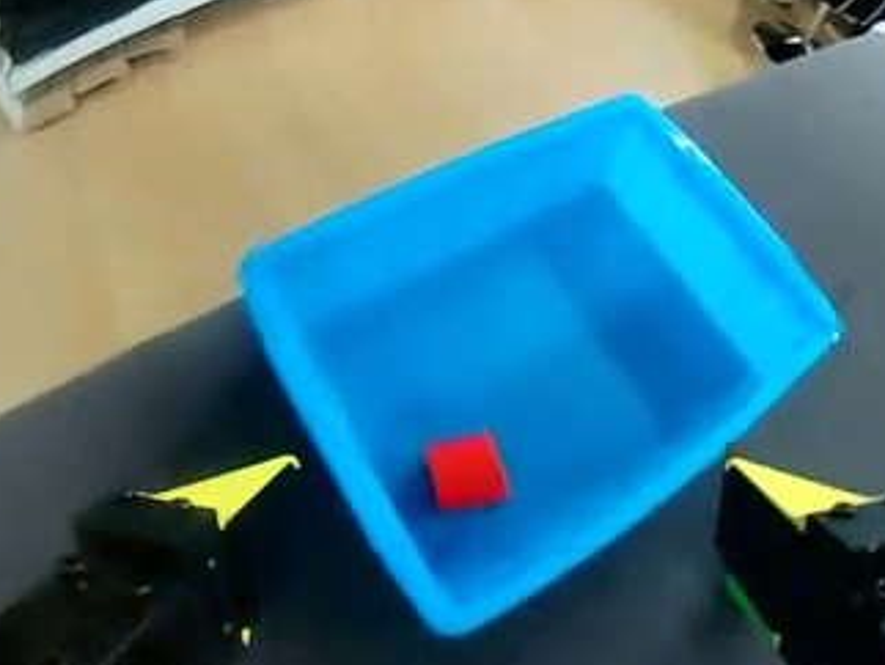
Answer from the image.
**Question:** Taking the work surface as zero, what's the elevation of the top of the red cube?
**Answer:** 1.5 in

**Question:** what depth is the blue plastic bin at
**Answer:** 12.4 in

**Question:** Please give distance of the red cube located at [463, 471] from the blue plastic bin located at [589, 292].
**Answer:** 5.1 in

